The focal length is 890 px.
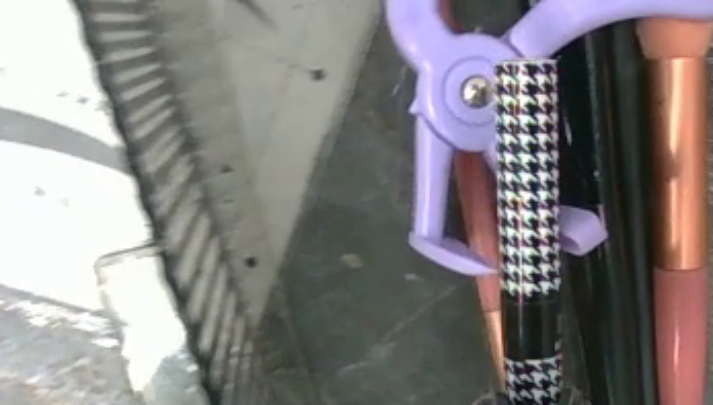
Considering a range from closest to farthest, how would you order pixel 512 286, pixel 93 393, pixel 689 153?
1. pixel 512 286
2. pixel 689 153
3. pixel 93 393

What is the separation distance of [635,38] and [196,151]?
0.262ft

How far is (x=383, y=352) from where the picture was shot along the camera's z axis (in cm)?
17.7

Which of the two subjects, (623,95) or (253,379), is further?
(253,379)

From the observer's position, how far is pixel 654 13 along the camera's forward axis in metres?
0.14

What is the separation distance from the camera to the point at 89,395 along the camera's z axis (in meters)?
0.17

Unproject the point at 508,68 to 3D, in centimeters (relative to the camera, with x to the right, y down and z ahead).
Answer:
(2.1, -1.8, 12.0)

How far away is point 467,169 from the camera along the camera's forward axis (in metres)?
0.15

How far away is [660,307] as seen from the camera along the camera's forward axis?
0.16m

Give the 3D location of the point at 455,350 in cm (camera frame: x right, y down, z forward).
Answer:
(2.0, 3.0, 17.8)

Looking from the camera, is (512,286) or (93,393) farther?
(93,393)

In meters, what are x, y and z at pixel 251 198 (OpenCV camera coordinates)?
(-0.018, 0.000, 0.170)

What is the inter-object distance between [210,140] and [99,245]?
0.03 m

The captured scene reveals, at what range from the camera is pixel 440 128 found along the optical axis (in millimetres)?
142

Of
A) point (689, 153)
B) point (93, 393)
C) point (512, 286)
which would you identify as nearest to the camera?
point (512, 286)

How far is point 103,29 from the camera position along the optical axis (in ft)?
0.54

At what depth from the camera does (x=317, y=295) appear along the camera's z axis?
17.4 centimetres

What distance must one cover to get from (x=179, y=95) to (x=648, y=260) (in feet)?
0.29

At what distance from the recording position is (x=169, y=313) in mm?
173

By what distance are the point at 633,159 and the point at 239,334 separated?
81mm

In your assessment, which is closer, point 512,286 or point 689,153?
point 512,286

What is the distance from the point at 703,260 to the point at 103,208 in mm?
108

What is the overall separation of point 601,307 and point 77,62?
9.9 cm
